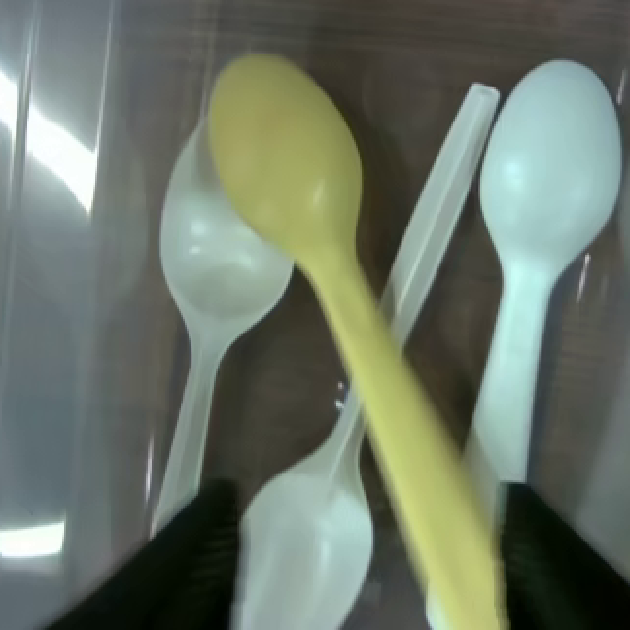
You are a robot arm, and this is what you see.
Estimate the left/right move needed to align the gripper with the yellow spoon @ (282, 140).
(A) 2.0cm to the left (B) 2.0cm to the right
(A) 2.0cm to the left
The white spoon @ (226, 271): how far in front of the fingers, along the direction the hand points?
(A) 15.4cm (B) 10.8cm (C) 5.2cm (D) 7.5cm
(D) 7.5cm
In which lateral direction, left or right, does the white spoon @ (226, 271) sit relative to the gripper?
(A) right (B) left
(B) left
